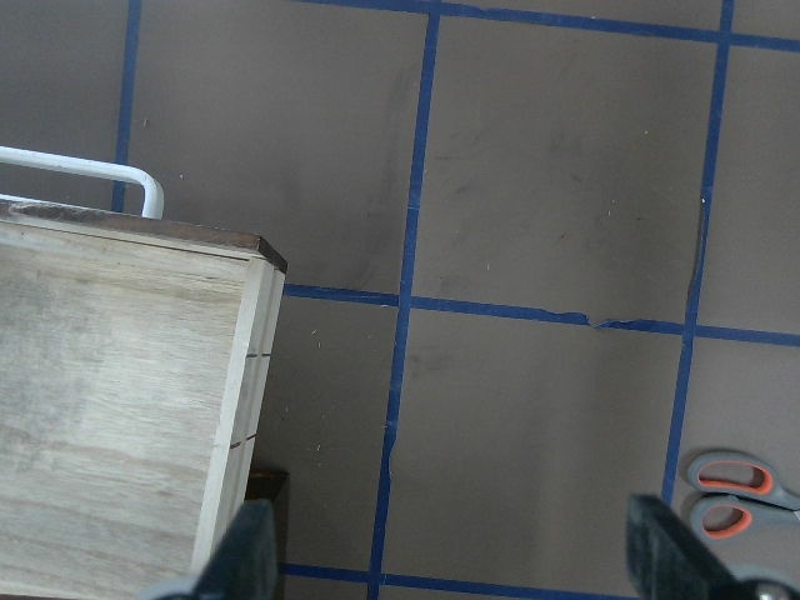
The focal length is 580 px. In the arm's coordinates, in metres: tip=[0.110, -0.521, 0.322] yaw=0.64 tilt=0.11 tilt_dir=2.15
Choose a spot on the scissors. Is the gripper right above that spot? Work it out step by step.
Scissors: pixel (756, 503)
Spot straight below the gripper: (419, 374)
Offset right in the picture ≈ 0.280 m
Offset up in the picture ≈ -0.116 m
Picture right, in the arm's axes = (cos(yaw), sin(yaw)) = (cos(0.64), sin(0.64)) = (0.802, 0.597)
Picture up, in the arm's axes = (-sin(yaw), cos(yaw)) = (-0.597, 0.802)
Move = offset right × picture right + offset up × picture up = 0.280 × (0.802, 0.597) + (-0.116) × (-0.597, 0.802) = (0.294, 0.074) m
Target = tip + move = (0.110, -0.521) + (0.294, 0.074) = (0.404, -0.447) m
Length of the move = √(0.294² + 0.074²) = 0.303 m
Lined up (within 0.02 m)? 0.303 ≥ 0.02, so no
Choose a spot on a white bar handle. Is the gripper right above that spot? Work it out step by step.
White bar handle: pixel (18, 156)
Spot straight below the gripper: (419, 374)
Offset right in the picture ≈ -0.250 m
Offset up in the picture ≈ 0.156 m
Picture right, in the arm's axes = (cos(yaw), sin(yaw)) = (cos(0.64), sin(0.64)) = (0.802, 0.597)
Picture up, in the arm's axes = (-sin(yaw), cos(yaw)) = (-0.597, 0.802)
Move = offset right × picture right + offset up × picture up = -0.250 × (0.802, 0.597) + 0.156 × (-0.597, 0.802) = (-0.294, -0.024) m
Target = tip + move = (0.110, -0.521) + (-0.294, -0.024) = (-0.184, -0.545) m
Length of the move = √((-0.294)² + (-0.024)²) = 0.295 m
Lined up (within 0.02 m)? 0.295 ≥ 0.02, so no
